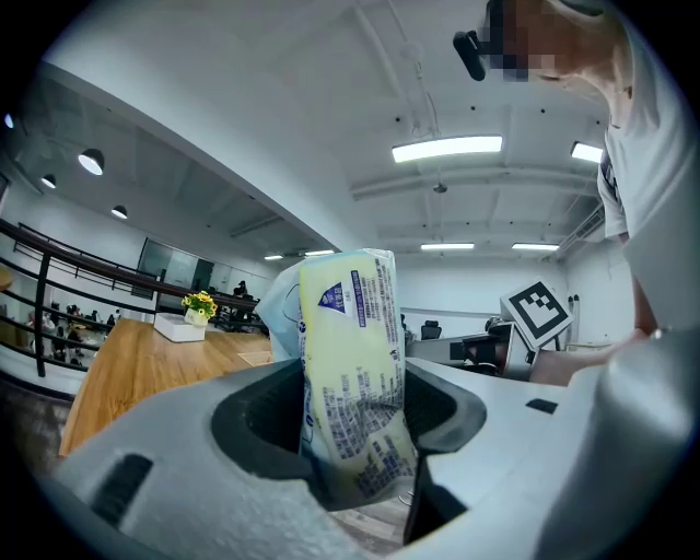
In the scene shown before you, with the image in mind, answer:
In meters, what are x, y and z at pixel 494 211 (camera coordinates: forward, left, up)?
(2.666, -3.056, 1.436)

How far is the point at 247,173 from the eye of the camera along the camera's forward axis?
134.4 centimetres

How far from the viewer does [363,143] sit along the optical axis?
2221 millimetres

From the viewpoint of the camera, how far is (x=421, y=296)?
4785mm

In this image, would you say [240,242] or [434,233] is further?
[240,242]

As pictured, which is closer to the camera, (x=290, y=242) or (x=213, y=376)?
(x=213, y=376)

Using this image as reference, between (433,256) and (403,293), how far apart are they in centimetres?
151.0

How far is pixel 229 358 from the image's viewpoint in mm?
627

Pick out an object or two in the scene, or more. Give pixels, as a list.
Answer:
- packet (350,372)

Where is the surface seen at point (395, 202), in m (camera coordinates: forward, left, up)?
(3.376, -1.012, 1.695)

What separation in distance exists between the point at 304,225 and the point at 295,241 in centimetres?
392.4

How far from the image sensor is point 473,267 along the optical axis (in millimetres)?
4185

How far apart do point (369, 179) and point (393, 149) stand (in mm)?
1539

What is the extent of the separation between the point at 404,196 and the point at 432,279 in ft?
8.97

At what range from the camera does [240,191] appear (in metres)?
3.51

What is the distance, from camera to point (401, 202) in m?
3.33

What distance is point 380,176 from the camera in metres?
2.82

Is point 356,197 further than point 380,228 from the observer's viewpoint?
No
